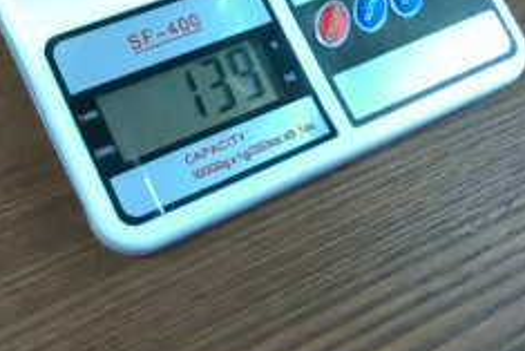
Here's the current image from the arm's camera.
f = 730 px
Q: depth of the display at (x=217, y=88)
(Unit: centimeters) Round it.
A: 20 centimeters
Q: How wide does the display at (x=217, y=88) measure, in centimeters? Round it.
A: 2 centimeters
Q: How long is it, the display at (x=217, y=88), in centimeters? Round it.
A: 5 centimeters
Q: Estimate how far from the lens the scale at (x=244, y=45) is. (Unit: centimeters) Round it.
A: 21 centimeters
